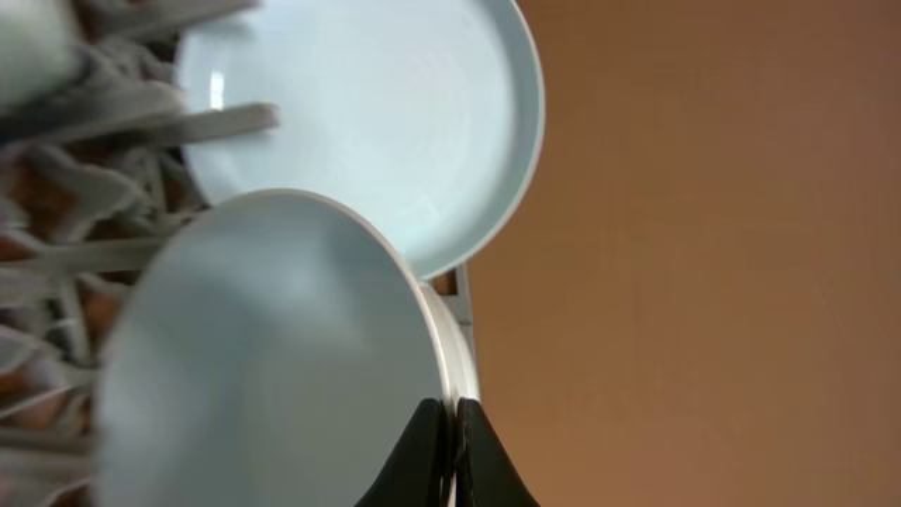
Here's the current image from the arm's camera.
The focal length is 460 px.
Query: Give the sideways, vertical and forward/back distances from the fingertips to the pale plate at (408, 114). Report lengths in centimeters.
Result: Left by 2.2 cm / up by 3.5 cm / forward by 18.9 cm.
Query: How much distance separates the camera from the pale bowl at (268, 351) (centimeters)?
Result: 15.2 cm.
Query: I need to center on the pale bowl. Shift left or right?
Result: Left.
